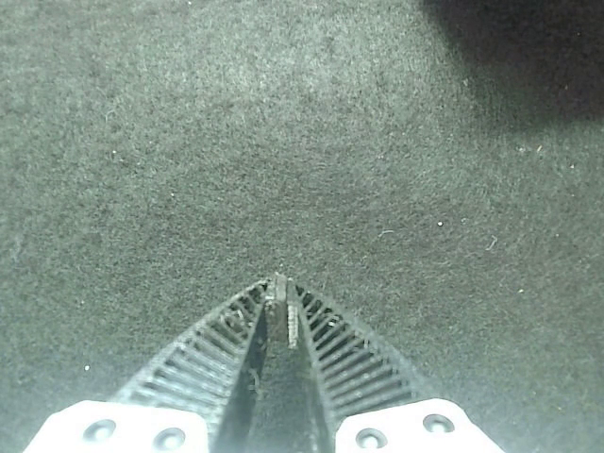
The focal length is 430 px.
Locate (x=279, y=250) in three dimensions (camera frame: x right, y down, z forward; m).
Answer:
(-0.006, 0.011, 0.145)

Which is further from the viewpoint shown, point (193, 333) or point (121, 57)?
point (121, 57)

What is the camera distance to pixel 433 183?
14.4 centimetres

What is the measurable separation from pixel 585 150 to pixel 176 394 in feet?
0.469

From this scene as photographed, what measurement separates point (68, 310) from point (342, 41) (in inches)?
5.24

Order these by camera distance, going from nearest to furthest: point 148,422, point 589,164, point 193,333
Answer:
1. point 148,422
2. point 193,333
3. point 589,164

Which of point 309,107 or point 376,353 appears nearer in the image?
point 376,353

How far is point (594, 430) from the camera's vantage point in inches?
5.14

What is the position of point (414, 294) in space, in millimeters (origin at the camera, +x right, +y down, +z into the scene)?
(38, 25, 140)

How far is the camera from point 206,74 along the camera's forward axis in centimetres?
15.5

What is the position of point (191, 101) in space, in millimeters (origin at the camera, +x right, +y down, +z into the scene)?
(-38, -42, 154)

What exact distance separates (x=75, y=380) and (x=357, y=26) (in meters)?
0.155

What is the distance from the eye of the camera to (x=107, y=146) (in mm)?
154

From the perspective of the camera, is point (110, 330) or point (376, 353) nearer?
point (376, 353)

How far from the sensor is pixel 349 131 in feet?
0.486

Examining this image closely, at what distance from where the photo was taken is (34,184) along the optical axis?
0.506 ft

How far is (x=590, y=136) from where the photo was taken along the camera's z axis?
141 mm

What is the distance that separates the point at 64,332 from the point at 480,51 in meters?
0.171

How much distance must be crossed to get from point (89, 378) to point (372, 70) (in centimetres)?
14.2

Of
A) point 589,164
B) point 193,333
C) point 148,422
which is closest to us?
point 148,422

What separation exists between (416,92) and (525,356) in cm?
9.2

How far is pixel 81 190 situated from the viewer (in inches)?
6.01

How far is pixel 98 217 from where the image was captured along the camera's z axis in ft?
0.495
